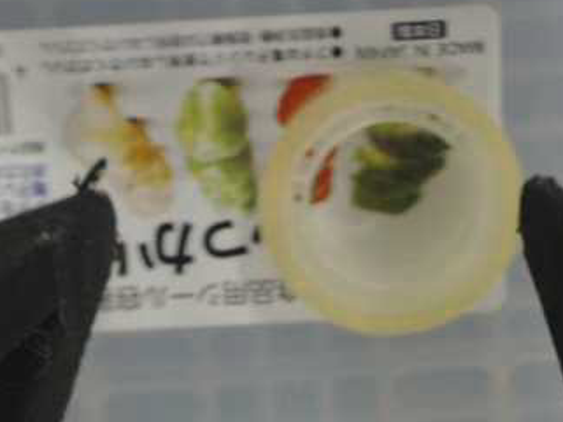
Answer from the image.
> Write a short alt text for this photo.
A pale yellow ring-shaped object sits on an upside-down printed label between two dark gripper fingers.
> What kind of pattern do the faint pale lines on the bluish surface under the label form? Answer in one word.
Grid
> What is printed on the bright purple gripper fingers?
The gripper fingers are black, with no visible print.
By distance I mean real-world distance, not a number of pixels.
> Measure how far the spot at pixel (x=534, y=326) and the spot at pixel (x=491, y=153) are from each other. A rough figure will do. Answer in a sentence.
The segment joining the spot at pixel (x=534, y=326) and the spot at pixel (x=491, y=153) has a length of 3 cm.
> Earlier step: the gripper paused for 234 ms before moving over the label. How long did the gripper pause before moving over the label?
The gripper paused for 234 ms.
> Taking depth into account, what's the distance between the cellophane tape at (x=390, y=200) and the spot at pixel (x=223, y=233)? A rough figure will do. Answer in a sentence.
A straight line from the cellophane tape at (x=390, y=200) to the spot at pixel (x=223, y=233) would be 3 cm long.
